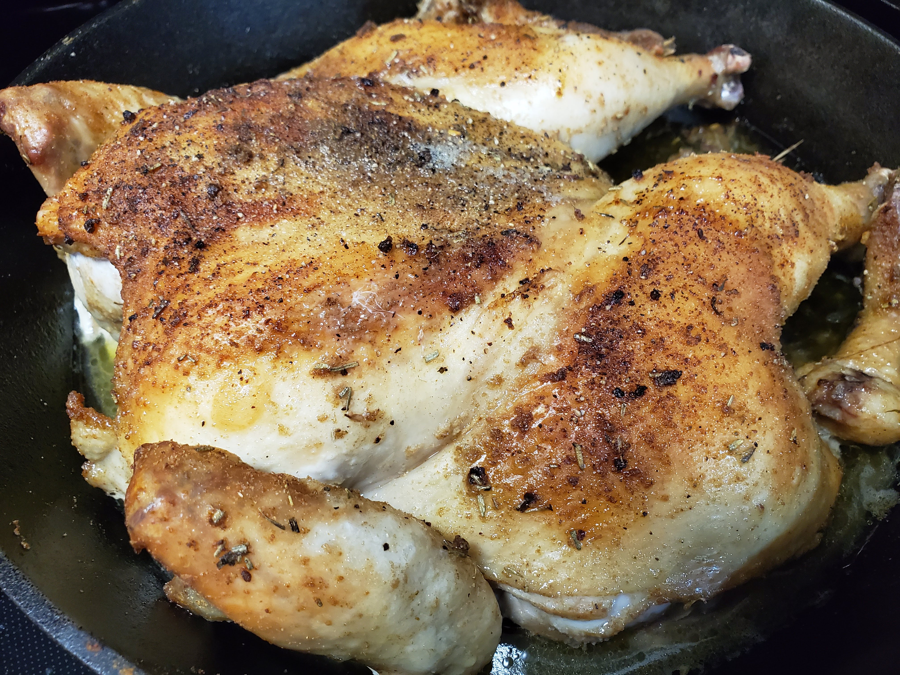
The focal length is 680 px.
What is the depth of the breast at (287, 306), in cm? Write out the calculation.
Endpoints: (49, 200), (599, 196)
Real size: about 16.6 cm
Size in the image = sqrt((599 - 49)^2 + (200 - 196)^2) = 550 px
Distance from the camera = focal length * real size / size in the image = 680 * 16.6 / 550 = 20.5 cm
